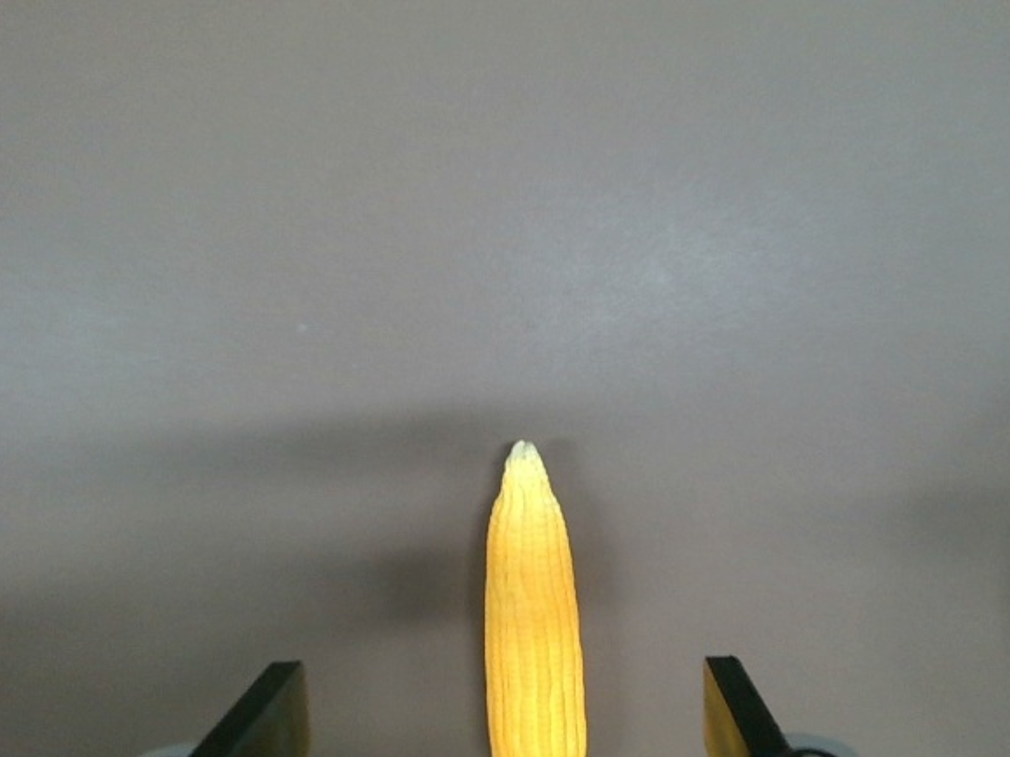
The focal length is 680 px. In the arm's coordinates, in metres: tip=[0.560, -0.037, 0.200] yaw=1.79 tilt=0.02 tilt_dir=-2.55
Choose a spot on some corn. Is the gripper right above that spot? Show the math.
Corn: pixel (534, 653)
Going straight down, the gripper lands at: (528, 513)
Offset right in the image ≈ 0.002 m
Offset up in the image ≈ -0.065 m
Image right, in the arm's axes = (cos(yaw), sin(yaw)) = (cos(1.79), sin(1.79)) = (-0.217, 0.976)
Image up, in the arm's axes = (-sin(yaw), cos(yaw)) = (-0.976, -0.217)
Move = offset right × image right + offset up × image up = 0.002 × (-0.217, 0.976) + (-0.065) × (-0.976, -0.217) = (0.063, 0.016) m
Goal = tip + move = (0.560, -0.037) + (0.063, 0.016) = (0.623, -0.021) m
Distance to move = √(0.063² + 0.016²) = 0.065 m
Lined up (within 0.02 m)? 0.065 ≥ 0.02, so no
